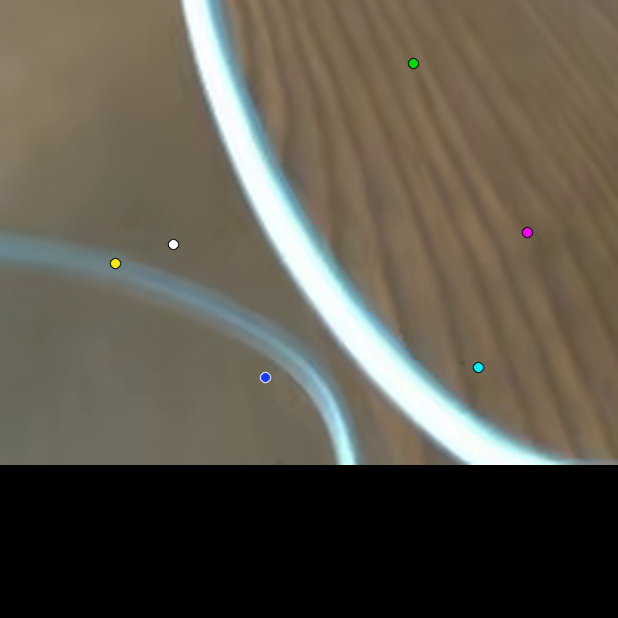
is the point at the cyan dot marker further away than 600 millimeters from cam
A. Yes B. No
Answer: B. No
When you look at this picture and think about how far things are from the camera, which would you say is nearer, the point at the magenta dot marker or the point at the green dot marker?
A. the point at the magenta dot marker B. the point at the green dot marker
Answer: A. the point at the magenta dot marker
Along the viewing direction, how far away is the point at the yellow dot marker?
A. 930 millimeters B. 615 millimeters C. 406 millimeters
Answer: C. 406 millimeters
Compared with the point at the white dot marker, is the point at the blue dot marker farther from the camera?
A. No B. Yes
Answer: A. No
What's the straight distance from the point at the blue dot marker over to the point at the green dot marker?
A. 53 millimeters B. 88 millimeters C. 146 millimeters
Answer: C. 146 millimeters
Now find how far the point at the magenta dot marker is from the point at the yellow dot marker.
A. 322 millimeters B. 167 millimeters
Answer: B. 167 millimeters
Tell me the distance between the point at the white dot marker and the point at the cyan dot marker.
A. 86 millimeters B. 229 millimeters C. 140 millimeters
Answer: C. 140 millimeters
